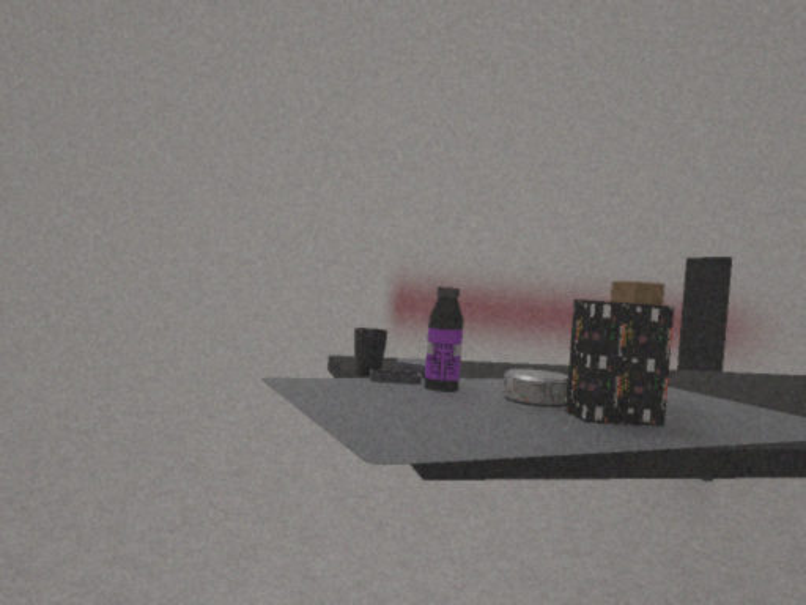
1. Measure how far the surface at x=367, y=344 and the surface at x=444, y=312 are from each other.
6 inches.
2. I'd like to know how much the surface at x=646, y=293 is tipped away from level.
90 deg.
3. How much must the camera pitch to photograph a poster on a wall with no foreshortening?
2 deg.
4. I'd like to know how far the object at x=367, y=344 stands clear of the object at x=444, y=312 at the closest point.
4 inches.
